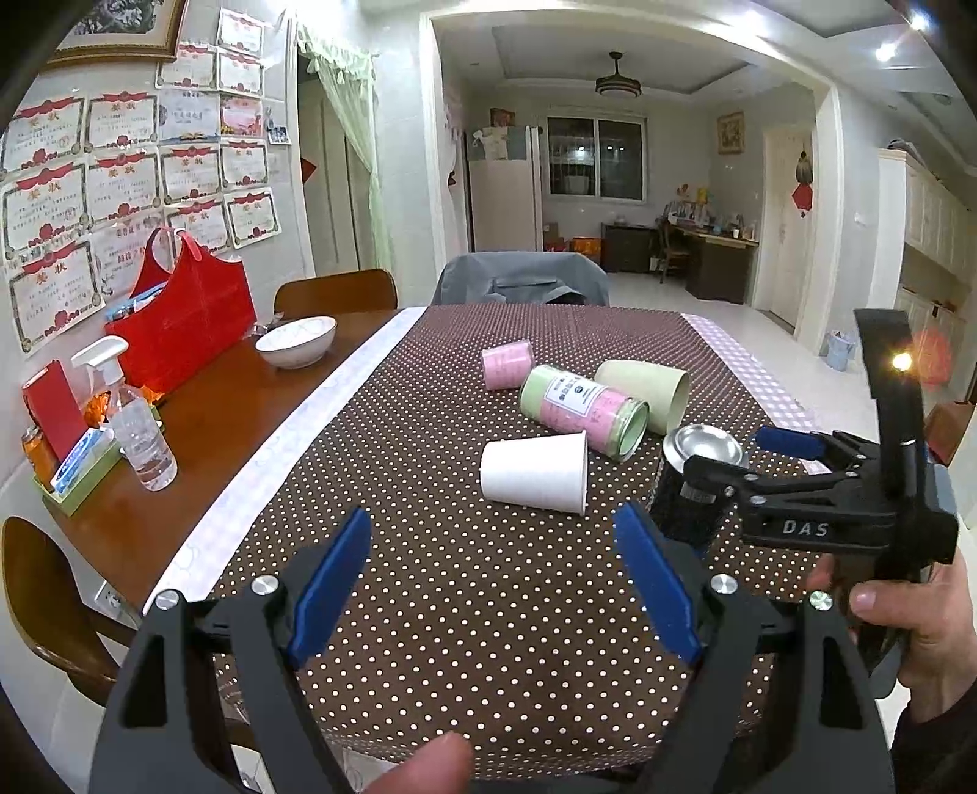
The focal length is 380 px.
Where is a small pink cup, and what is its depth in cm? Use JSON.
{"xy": [507, 365], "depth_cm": 48.0}
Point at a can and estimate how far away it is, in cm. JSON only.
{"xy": [565, 400], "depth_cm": 37.9}
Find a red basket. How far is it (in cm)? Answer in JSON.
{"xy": [201, 313], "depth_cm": 66.7}
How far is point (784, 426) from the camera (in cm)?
39.6
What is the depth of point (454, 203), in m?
2.683
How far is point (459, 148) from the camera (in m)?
2.802
